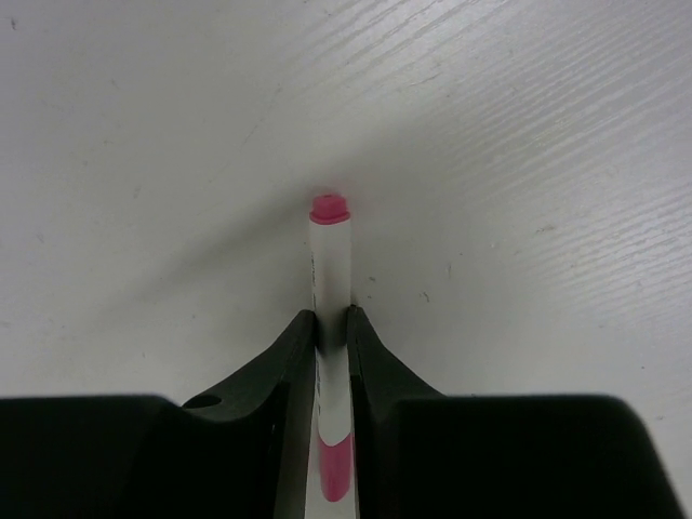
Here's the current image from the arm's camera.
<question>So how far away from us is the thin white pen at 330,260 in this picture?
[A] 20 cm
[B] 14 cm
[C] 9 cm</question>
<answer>B</answer>
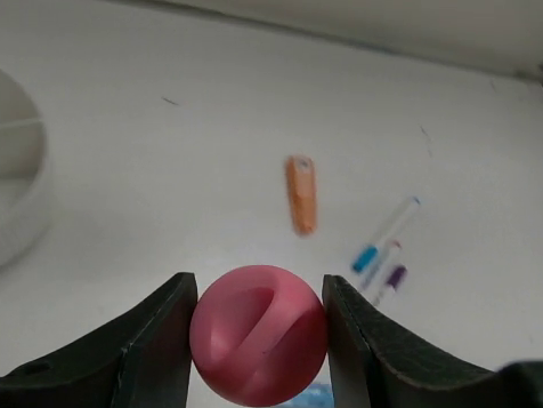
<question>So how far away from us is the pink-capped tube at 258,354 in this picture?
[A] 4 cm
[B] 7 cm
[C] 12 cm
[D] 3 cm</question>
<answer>C</answer>
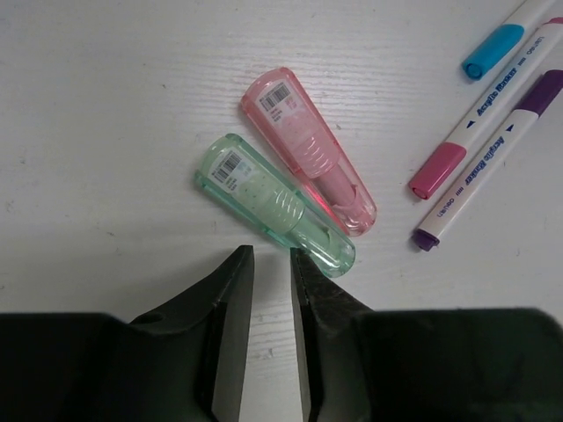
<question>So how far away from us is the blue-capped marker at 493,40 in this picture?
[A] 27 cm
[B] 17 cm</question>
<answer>B</answer>
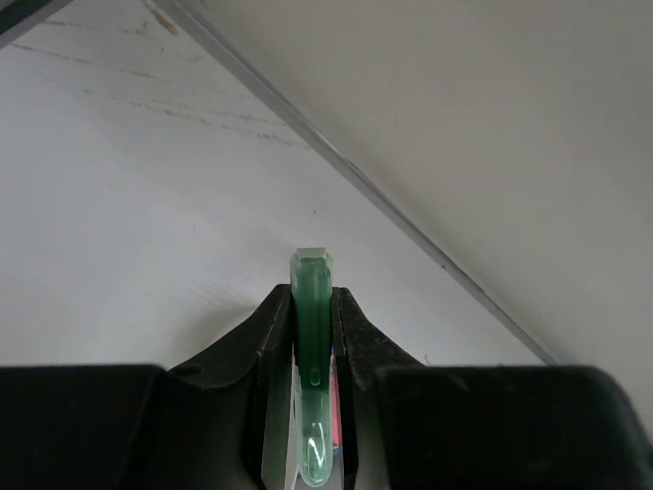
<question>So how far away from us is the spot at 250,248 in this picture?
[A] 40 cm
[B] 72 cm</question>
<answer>A</answer>
